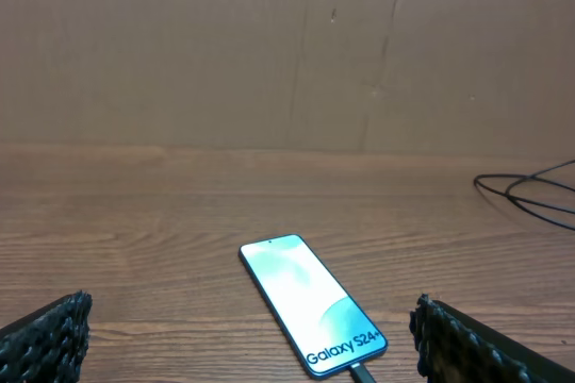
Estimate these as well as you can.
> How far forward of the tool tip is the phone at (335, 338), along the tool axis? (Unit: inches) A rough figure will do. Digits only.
5
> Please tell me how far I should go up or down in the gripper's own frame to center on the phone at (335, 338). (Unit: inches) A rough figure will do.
6 down
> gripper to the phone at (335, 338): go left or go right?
right
